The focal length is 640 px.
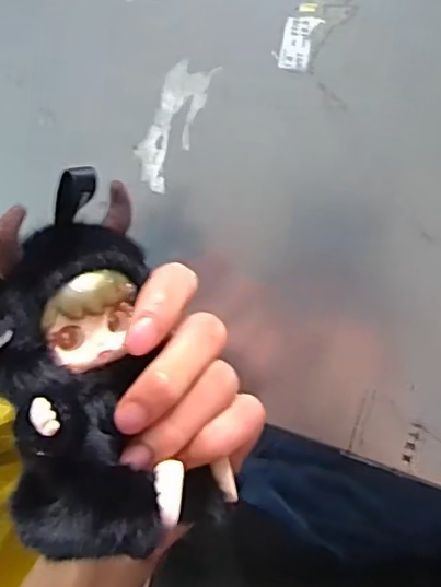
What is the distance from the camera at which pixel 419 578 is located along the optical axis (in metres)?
0.41

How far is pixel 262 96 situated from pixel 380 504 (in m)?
0.27

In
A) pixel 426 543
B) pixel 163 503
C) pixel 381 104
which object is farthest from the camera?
pixel 426 543

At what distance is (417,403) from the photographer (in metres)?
0.33

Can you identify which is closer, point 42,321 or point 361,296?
point 42,321

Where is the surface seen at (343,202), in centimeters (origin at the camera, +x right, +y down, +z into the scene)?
(6.3, -4.7, 32.9)

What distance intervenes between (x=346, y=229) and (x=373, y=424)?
10.2cm

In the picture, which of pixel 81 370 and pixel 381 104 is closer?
pixel 81 370

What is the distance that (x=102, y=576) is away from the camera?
1.026 ft

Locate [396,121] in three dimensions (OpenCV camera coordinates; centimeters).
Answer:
(8.8, -8.6, 31.6)

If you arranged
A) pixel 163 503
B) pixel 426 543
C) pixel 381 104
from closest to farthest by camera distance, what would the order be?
pixel 163 503 < pixel 381 104 < pixel 426 543

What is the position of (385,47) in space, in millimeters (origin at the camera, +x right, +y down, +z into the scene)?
(82, -122, 311)

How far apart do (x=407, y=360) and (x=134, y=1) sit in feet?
0.77

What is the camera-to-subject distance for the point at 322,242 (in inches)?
13.12

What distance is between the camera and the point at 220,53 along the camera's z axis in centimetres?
32.2

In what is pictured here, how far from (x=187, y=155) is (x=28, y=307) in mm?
133

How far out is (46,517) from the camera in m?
0.23

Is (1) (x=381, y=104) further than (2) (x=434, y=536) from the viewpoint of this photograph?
No

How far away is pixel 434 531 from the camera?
0.41 meters

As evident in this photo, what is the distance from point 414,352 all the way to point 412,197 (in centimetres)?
7.9

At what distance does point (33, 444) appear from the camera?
22.0cm

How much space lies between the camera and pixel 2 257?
9.12 inches
